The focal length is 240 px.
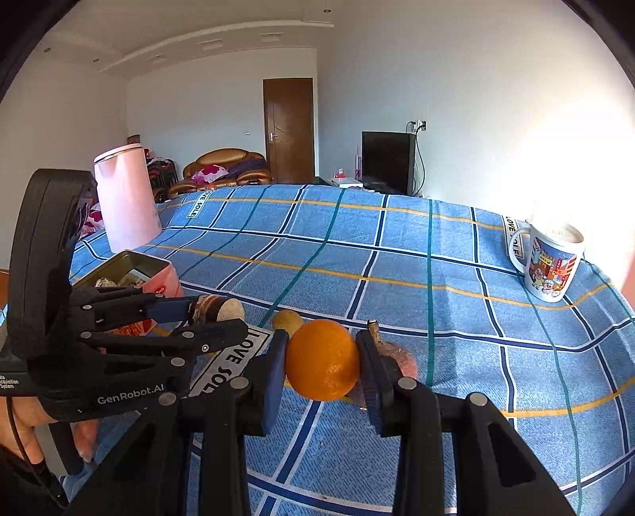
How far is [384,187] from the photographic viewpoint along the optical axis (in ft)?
5.72

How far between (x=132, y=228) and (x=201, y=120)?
13.476 ft

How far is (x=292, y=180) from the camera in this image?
4.28 meters

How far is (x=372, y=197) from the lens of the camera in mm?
393

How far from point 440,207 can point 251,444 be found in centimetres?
40.5

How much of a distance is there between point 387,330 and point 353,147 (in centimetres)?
281.4

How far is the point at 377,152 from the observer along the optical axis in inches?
67.50

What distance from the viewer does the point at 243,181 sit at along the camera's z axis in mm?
3063

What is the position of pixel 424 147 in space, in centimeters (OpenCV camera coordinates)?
(70.9, -86.8, 140.5)

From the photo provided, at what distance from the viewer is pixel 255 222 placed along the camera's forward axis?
0.42 metres

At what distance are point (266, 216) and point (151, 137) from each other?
177.81 inches

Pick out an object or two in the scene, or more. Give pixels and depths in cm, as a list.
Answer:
- pink kettle [124, 199]: 34.8 cm
- tin [165, 274]: 22.4 cm

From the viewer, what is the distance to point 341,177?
7.621ft

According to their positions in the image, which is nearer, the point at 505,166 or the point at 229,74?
the point at 505,166

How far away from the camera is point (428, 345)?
19.0cm

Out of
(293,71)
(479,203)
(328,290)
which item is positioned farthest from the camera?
(293,71)

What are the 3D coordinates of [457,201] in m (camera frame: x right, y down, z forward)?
(0.807, -0.430, 1.240)

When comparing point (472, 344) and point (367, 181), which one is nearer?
point (472, 344)
